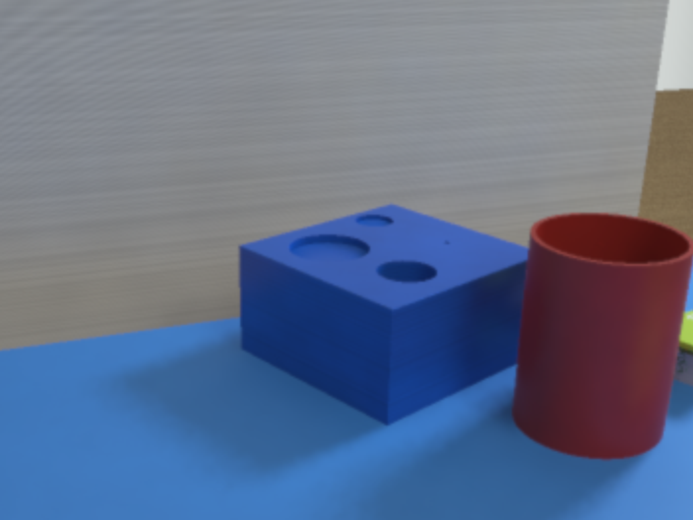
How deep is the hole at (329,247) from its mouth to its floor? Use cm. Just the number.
0.6
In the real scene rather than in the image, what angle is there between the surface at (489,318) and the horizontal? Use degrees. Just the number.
90
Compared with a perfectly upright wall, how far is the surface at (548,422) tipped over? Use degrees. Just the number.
0
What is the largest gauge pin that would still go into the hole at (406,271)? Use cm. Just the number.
3.7
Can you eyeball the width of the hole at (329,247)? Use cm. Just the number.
5.2
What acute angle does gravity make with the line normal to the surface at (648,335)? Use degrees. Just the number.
90
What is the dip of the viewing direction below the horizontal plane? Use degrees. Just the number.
20
